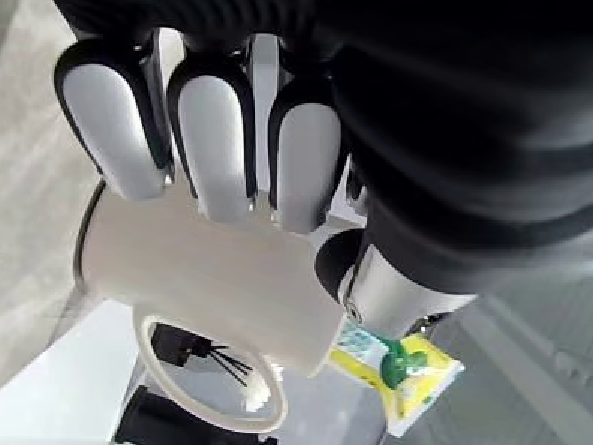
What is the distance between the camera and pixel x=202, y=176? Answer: Looks like 10.2 centimeters.
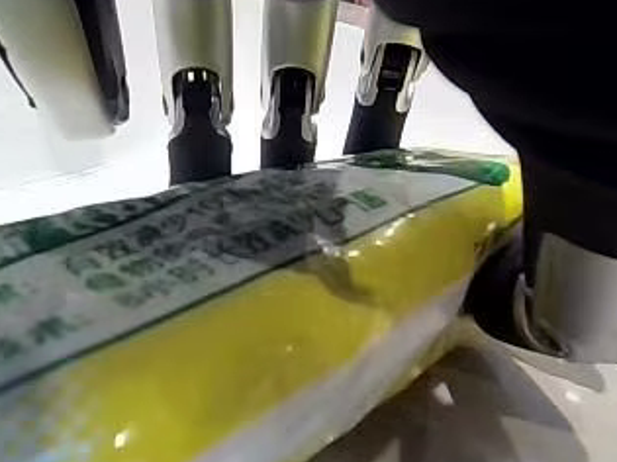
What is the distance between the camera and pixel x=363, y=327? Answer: Looks like 7.7 centimeters.
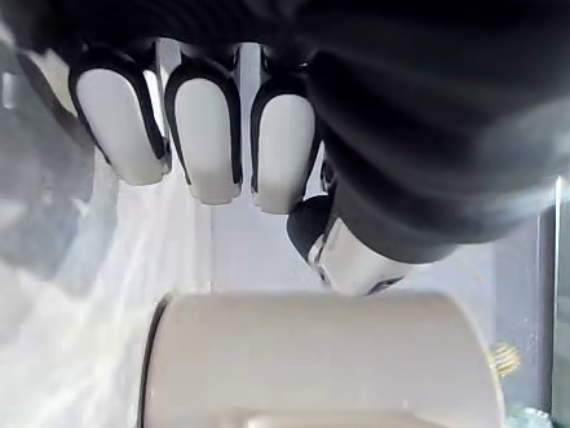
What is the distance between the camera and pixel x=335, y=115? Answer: Looks like 6.5 centimeters.
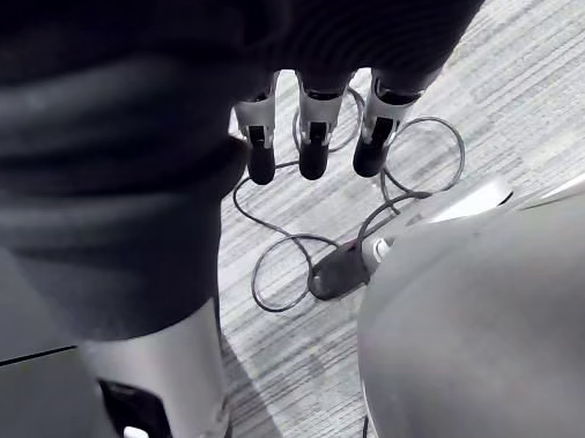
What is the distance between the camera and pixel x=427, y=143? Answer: Looks like 53.9 centimeters.
